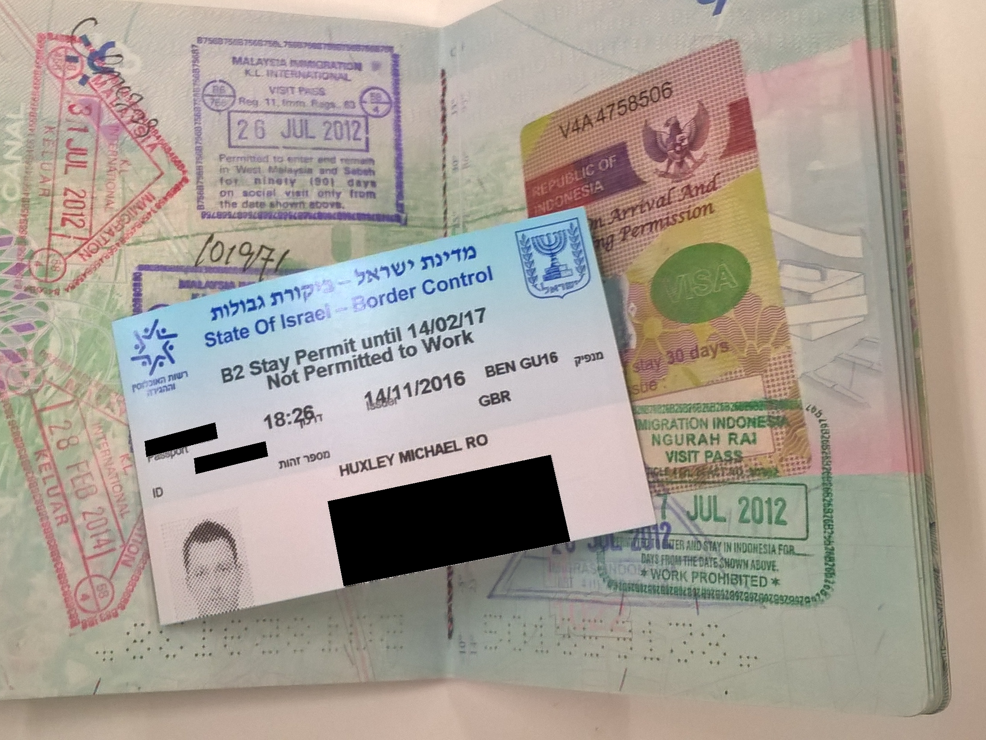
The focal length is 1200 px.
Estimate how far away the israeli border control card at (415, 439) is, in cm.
20.4
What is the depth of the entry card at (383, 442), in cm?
20.4
